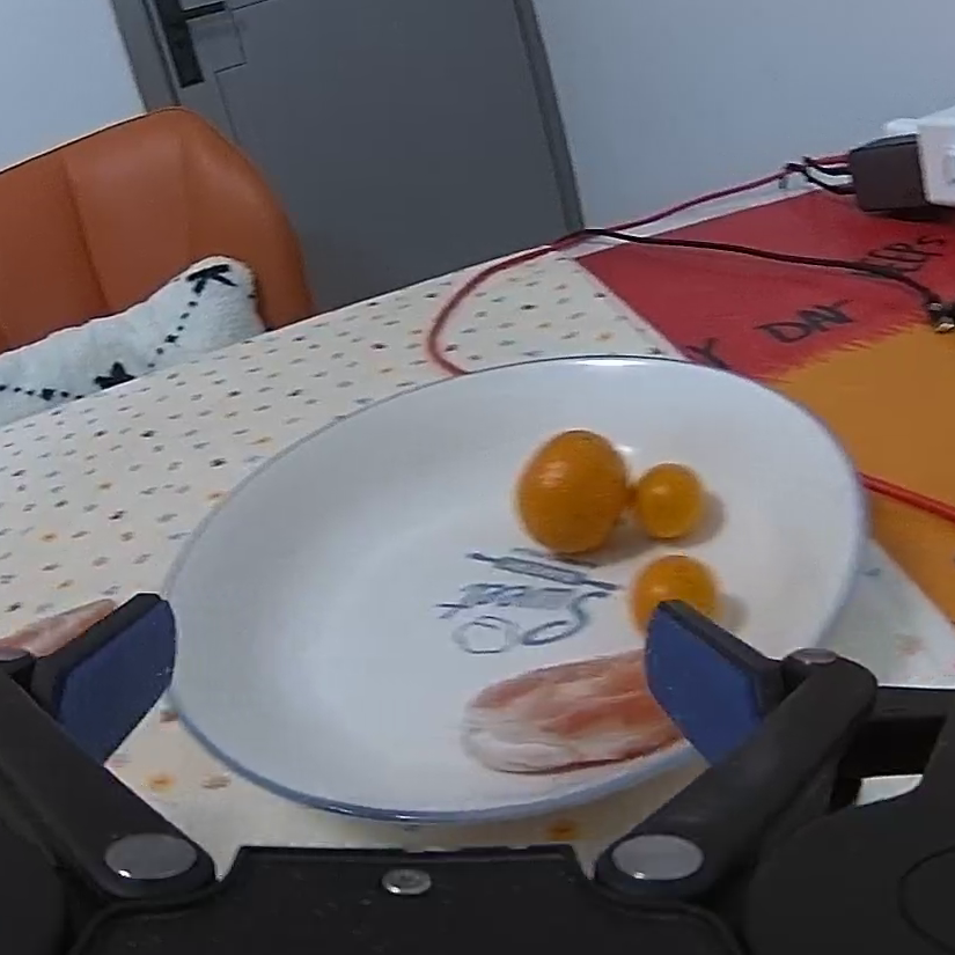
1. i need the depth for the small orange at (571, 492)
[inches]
10 in
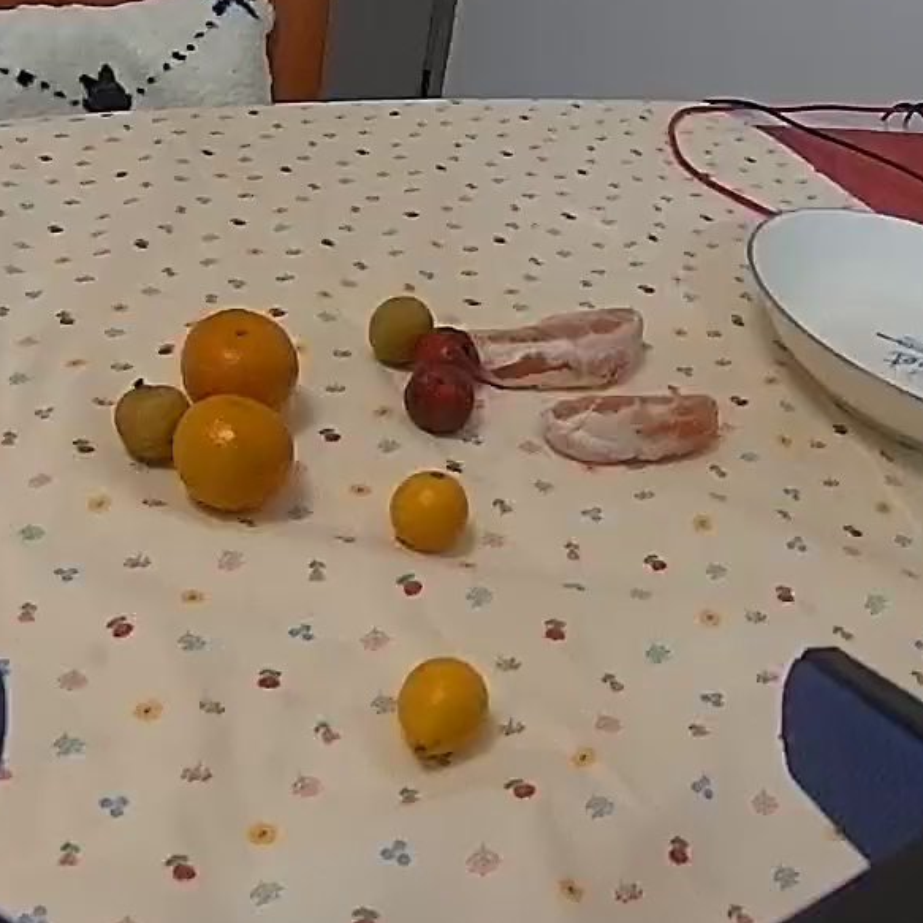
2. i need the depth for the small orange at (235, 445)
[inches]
14 in
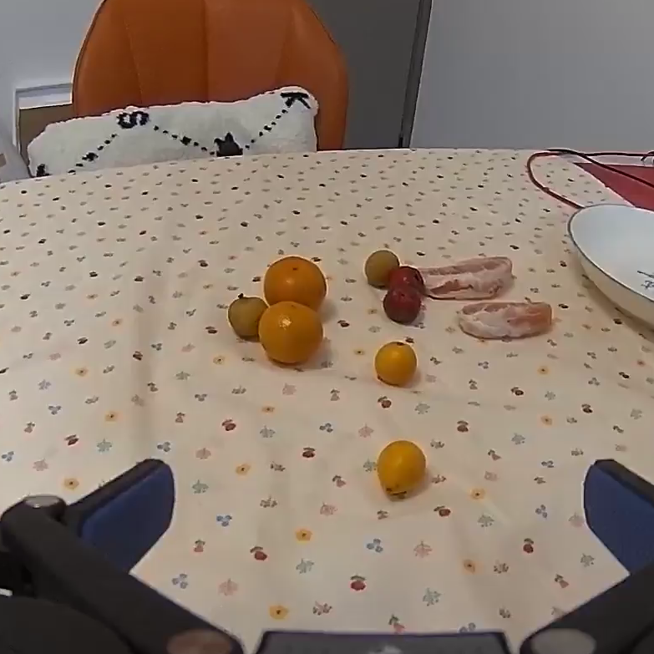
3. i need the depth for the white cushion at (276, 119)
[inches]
38 in
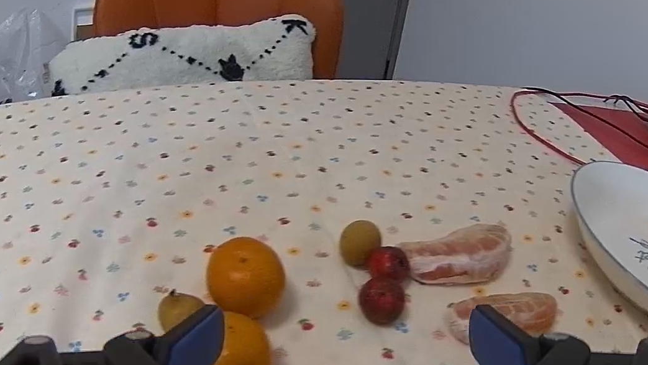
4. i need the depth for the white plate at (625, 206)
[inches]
15 in
